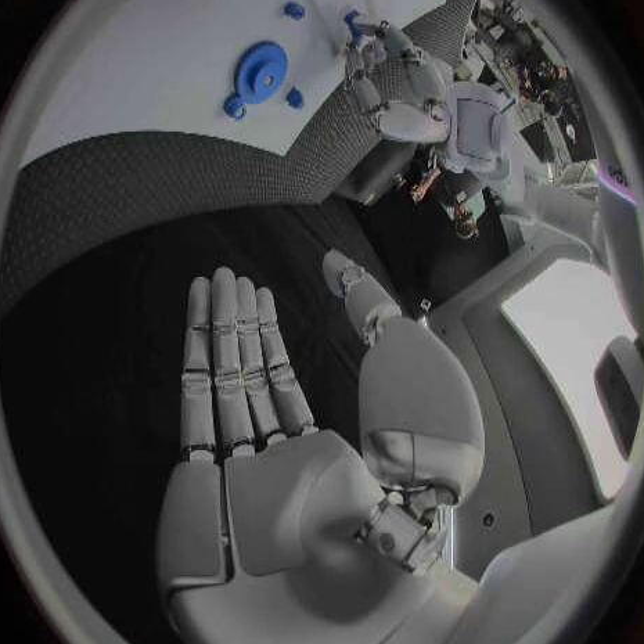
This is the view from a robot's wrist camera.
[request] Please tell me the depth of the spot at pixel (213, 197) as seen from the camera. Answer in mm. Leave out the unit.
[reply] 241
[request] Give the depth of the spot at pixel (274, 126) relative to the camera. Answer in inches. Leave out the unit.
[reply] 8.5
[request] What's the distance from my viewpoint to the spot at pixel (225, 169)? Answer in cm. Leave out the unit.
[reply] 21.8
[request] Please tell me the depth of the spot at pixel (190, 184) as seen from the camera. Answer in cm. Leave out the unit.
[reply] 18.8
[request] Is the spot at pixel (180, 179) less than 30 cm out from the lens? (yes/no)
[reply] yes
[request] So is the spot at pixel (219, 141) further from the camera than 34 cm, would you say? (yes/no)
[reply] no
